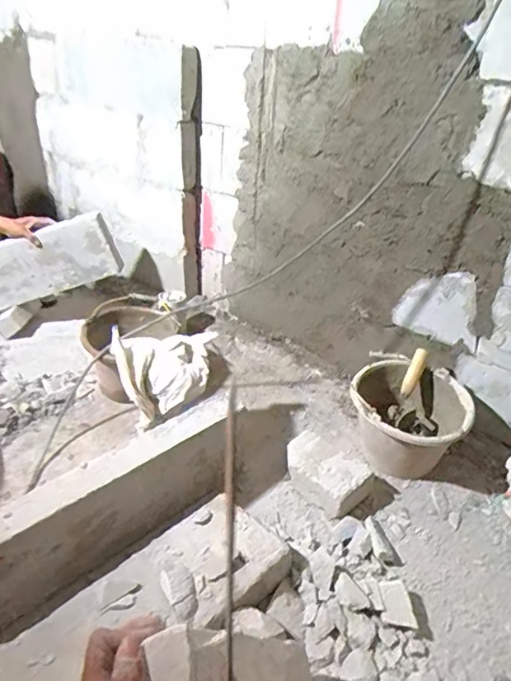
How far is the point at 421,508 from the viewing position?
1123 millimetres

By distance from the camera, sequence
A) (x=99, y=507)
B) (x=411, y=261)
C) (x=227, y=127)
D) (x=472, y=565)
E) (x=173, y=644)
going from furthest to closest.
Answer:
1. (x=227, y=127)
2. (x=411, y=261)
3. (x=472, y=565)
4. (x=99, y=507)
5. (x=173, y=644)

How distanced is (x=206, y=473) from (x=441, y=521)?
539 millimetres

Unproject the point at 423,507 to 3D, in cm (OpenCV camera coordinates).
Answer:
(38.8, 38.6, 112.6)

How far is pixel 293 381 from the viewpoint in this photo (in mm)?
1502

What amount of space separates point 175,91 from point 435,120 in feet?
2.766

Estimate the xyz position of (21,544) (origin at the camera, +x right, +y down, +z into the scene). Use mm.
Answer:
(-388, 339, 809)

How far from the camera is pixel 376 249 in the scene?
1.290 metres

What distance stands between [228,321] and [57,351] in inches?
22.07

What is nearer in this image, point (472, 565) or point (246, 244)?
point (472, 565)

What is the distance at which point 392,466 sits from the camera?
1182 millimetres

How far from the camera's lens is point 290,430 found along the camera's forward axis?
1.337 metres

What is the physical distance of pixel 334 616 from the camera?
2.890 ft

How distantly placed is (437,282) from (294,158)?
1.667ft

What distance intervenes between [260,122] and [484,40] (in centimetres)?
59.8

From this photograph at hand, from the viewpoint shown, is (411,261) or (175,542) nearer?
(175,542)

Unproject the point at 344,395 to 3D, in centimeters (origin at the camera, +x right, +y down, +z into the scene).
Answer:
(25.9, 16.0, 142.4)

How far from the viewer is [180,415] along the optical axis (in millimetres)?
1073

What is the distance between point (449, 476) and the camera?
1.210 metres

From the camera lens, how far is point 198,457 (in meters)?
1.050

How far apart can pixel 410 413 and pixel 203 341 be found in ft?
1.774

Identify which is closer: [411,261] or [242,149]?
[411,261]

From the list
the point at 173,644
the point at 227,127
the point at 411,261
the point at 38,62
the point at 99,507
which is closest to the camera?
the point at 173,644
